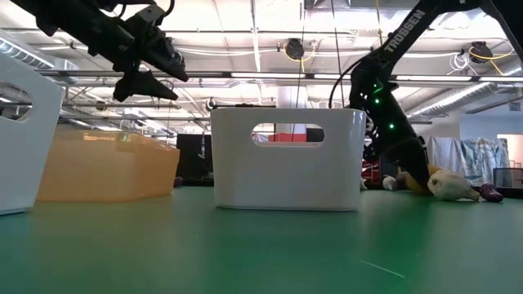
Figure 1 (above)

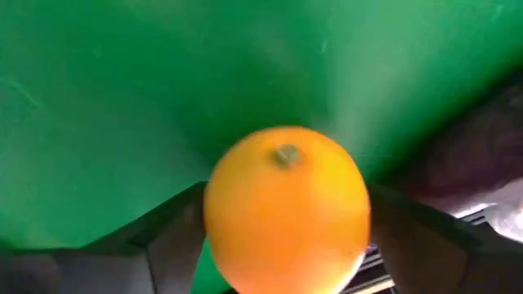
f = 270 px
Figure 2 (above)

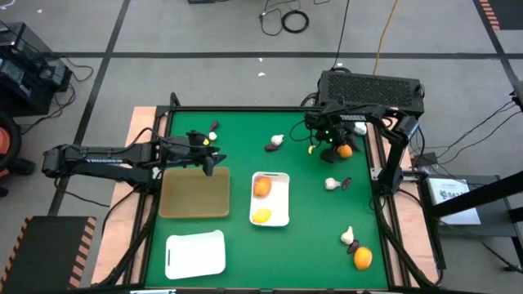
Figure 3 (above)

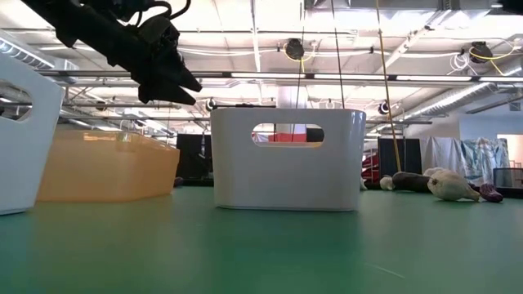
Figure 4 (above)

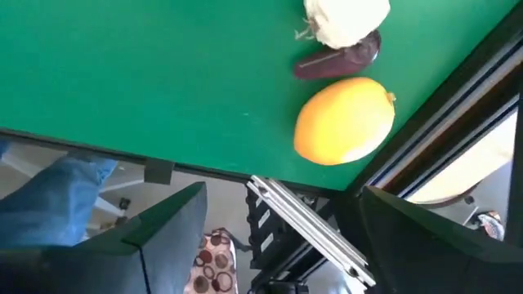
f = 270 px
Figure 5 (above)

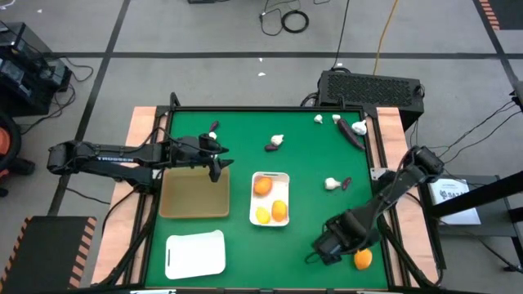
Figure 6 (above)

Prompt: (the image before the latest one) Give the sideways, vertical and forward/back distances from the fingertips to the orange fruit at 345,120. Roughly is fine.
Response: right 45 mm, up 10 mm and forward 78 mm

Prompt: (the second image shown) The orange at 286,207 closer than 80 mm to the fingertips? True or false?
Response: true

